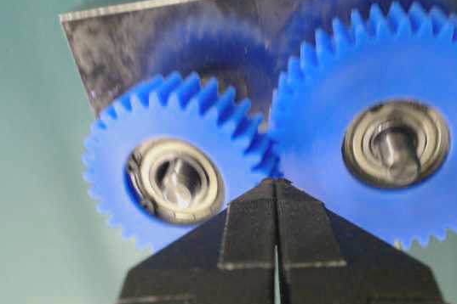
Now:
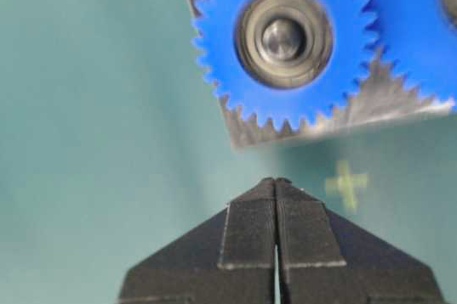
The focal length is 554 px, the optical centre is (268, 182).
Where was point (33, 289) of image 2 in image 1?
out of view
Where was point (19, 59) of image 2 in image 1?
out of view
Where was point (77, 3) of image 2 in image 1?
out of view
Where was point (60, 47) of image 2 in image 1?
out of view
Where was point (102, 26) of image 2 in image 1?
out of view
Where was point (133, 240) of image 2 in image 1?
[31, 286]
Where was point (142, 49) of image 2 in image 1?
[28, 112]
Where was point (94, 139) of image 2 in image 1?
out of view
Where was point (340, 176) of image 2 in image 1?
hidden
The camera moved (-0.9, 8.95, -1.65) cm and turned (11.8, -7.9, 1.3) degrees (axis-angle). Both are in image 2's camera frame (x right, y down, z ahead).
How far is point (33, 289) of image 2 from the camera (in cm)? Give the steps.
Same point in image 1: out of view, so can't triangulate
Depth ~ 34.3 cm
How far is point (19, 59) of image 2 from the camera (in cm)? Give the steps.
Same point in image 1: out of view, so can't triangulate
Depth ~ 28.9 cm
